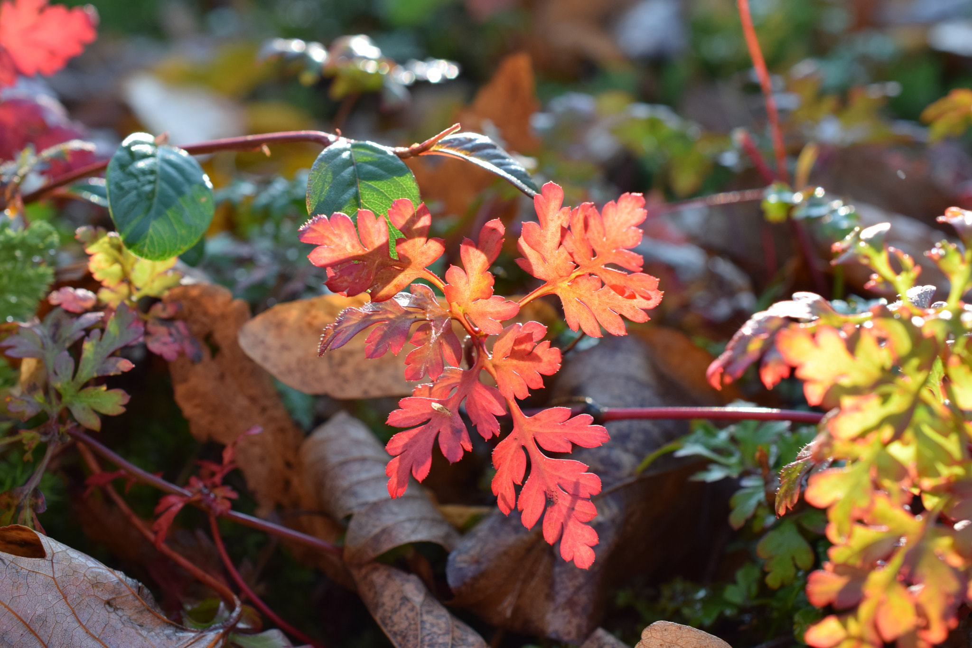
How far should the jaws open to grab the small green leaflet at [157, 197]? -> 0.014 m
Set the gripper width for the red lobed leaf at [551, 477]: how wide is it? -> 0.016 m
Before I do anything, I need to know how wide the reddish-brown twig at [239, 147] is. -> 0.002 m
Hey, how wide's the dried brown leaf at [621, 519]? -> 0.039 m
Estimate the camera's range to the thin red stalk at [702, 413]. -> 0.130 m
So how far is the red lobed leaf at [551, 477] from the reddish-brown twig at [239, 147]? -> 0.069 m
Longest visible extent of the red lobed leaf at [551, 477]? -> 0.023 m
